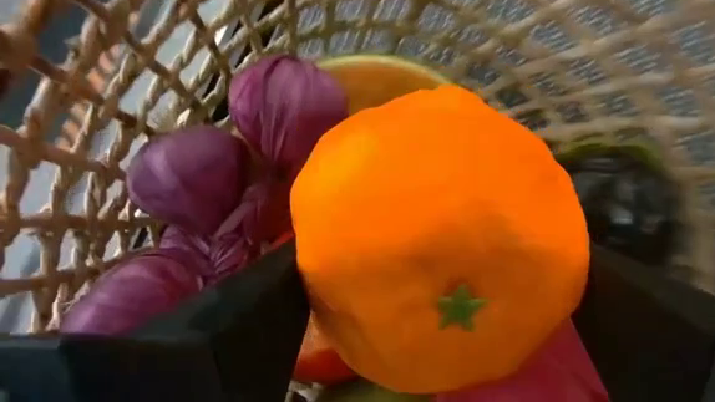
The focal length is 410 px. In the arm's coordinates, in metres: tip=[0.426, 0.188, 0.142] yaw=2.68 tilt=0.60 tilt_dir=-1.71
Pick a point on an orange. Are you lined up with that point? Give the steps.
Orange: pixel (439, 239)
Going straight down, the gripper lands at: (439, 252)
Error right in the image ≈ 0.004 m
Error up in the image ≈ 0.001 m
Image right, in the arm's axes = (cos(yaw), sin(yaw)) = (cos(2.68), sin(2.68)) = (-0.895, 0.445)
Image up, in the arm's axes = (-sin(yaw), cos(yaw)) = (-0.445, -0.895)
Move = error right × image right + error up × image up = 0.004 × (-0.895, 0.445) + 0.001 × (-0.445, -0.895) = (-0.004, 0.001) m
Goal = tip + move = (0.426, 0.188) + (-0.004, 0.001) = (0.422, 0.189) m
Length of the move = √((-0.004)² + 0.001²) = 0.004 m
Lined up (within 0.02 m)? 0.004 < 0.02, so yes
